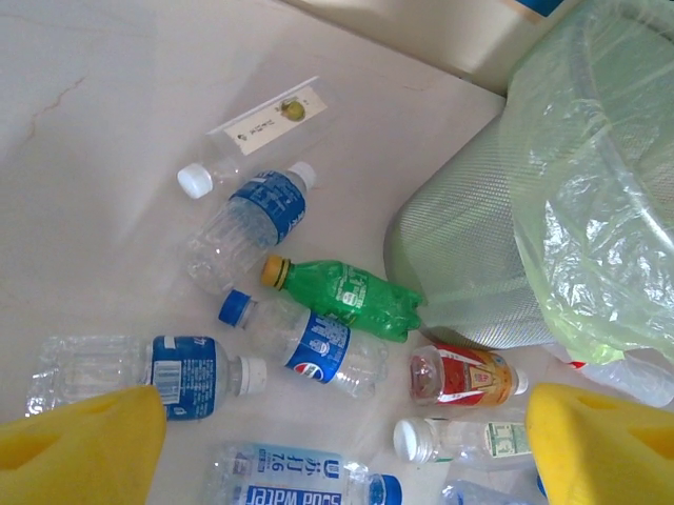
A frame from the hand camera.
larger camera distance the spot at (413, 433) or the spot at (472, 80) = spot at (472, 80)
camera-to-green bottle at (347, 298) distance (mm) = 382
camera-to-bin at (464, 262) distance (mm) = 371
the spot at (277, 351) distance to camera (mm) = 360
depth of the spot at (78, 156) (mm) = 383
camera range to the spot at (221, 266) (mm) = 377
